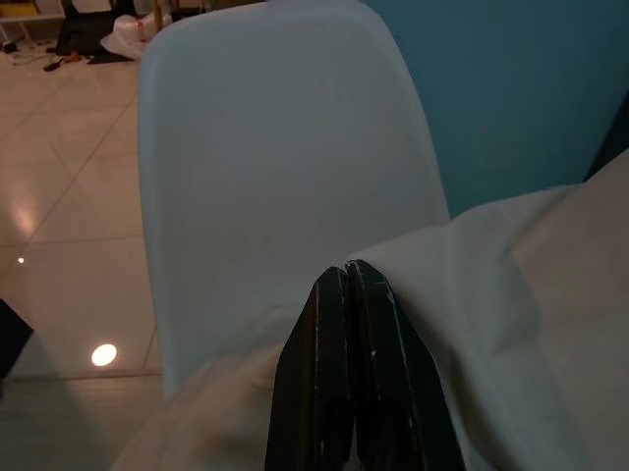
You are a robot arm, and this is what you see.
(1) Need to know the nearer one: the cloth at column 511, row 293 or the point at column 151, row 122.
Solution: The cloth at column 511, row 293
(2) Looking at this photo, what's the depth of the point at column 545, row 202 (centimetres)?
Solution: 13.8 centimetres
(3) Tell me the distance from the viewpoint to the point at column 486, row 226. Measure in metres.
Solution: 0.124 metres
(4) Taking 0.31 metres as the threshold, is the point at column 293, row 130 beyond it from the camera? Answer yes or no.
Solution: Yes
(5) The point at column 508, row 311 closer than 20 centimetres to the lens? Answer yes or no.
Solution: Yes
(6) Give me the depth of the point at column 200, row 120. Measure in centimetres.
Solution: 38.8 centimetres
